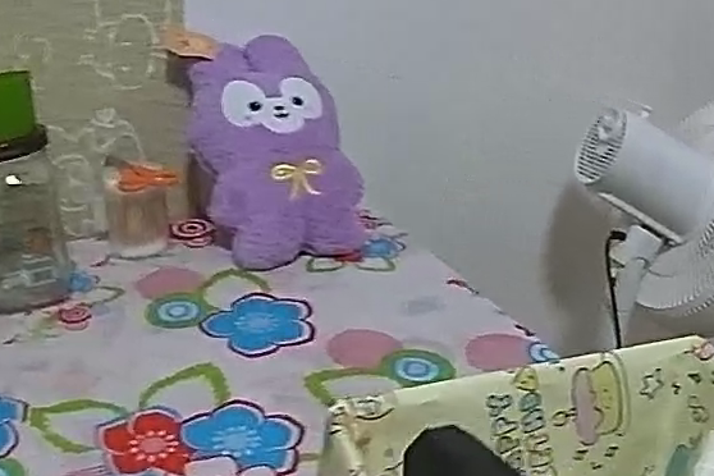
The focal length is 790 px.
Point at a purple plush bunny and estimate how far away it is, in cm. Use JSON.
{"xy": [261, 128], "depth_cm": 66.8}
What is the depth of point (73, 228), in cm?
75.9
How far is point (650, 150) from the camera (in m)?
0.749
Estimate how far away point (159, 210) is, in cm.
70.1
